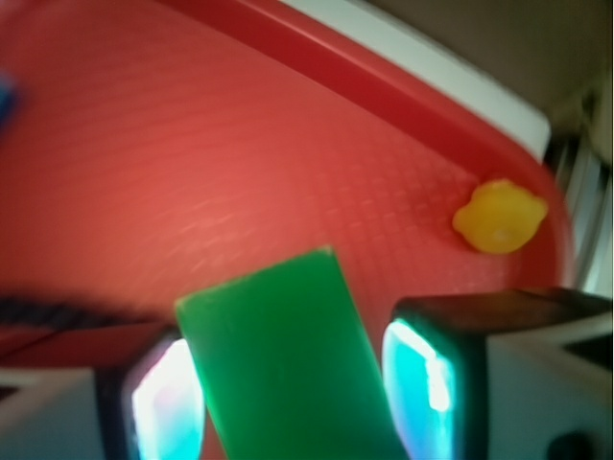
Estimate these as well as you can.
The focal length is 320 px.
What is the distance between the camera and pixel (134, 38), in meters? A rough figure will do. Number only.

0.15

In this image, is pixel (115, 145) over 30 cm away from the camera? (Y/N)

N

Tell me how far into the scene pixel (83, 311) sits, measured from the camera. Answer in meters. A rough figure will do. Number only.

0.14

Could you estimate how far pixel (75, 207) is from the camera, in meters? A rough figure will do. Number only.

0.14

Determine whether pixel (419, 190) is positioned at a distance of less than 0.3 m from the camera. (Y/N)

Y

